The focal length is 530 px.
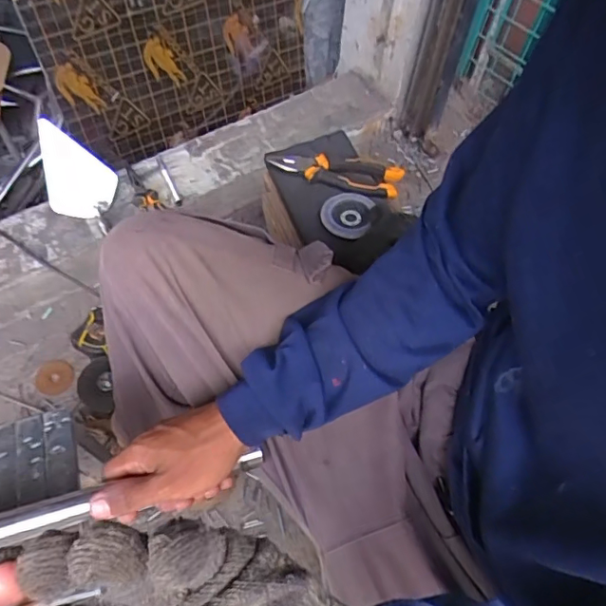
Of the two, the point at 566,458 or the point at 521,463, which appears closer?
the point at 566,458

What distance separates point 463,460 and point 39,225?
2.780 ft

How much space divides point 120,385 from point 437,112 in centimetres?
89.5

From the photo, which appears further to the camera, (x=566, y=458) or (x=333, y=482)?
(x=333, y=482)

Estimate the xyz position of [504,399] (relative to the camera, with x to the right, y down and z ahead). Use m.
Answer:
(0.153, 0.073, 0.400)

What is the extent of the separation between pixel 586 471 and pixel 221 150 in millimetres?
938

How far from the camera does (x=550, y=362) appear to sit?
31.8 centimetres

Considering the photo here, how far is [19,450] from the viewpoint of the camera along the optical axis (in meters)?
0.477

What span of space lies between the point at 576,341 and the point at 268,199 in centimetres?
56.3

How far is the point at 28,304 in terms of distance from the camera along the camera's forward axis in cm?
95.5

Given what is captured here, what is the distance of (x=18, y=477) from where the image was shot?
1.529ft

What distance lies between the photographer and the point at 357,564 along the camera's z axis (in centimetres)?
41.2

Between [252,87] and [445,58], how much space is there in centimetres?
41.4

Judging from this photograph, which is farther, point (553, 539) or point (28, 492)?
point (28, 492)

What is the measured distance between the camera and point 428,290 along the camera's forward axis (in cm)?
41.5

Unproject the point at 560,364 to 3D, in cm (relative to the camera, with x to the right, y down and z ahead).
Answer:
(14.9, 3.5, 30.6)

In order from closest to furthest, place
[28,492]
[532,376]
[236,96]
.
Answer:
[532,376] < [28,492] < [236,96]

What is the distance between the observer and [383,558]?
0.411 metres

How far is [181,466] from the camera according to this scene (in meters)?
0.404

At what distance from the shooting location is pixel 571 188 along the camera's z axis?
26.8 cm

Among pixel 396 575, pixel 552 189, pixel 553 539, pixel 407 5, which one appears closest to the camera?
pixel 552 189

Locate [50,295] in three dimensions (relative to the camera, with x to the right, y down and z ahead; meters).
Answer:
(-0.464, -0.013, 0.973)

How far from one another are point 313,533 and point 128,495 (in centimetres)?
15.1
